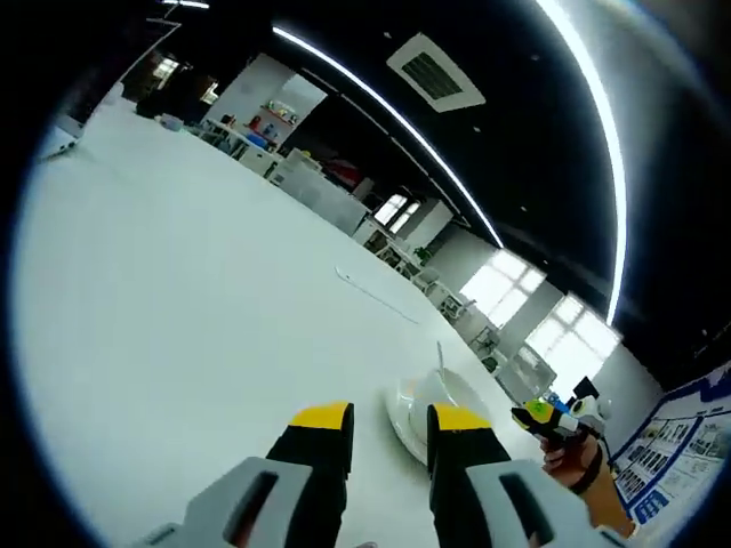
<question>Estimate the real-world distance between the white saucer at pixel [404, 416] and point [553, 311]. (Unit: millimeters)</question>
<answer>5125 millimeters</answer>
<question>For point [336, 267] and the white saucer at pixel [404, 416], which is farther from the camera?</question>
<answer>point [336, 267]</answer>
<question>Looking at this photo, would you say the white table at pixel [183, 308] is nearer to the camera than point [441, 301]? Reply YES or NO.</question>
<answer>YES</answer>
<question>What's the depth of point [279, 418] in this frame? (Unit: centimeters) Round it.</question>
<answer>15 centimeters</answer>
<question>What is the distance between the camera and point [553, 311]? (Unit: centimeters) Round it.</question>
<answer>405 centimeters</answer>
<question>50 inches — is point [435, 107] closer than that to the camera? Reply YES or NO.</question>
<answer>NO</answer>
